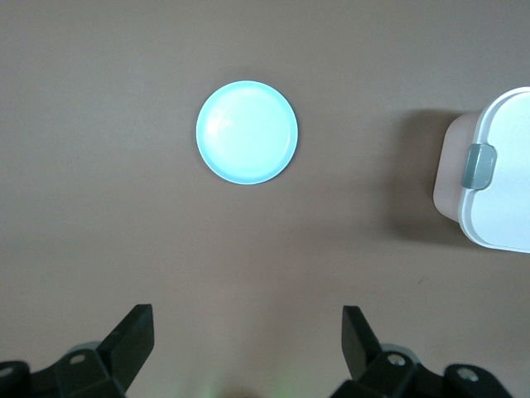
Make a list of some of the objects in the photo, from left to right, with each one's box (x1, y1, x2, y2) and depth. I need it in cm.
1. light blue round lid: [196, 81, 298, 185]; 59.3 cm
2. white plastic container: [434, 87, 530, 253]; 46.4 cm

